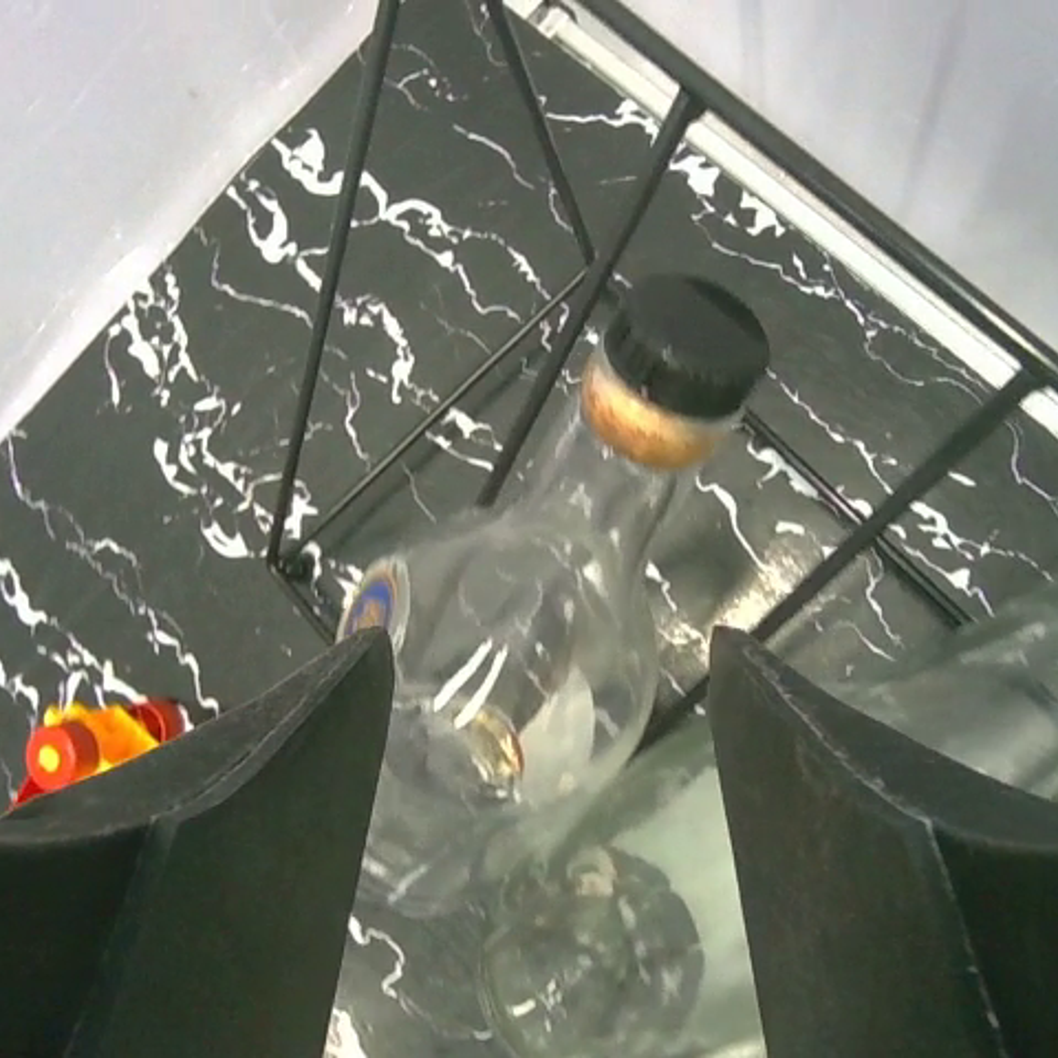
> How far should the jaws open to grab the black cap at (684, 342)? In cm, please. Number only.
2.6
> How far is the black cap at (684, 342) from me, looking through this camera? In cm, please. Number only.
14.5
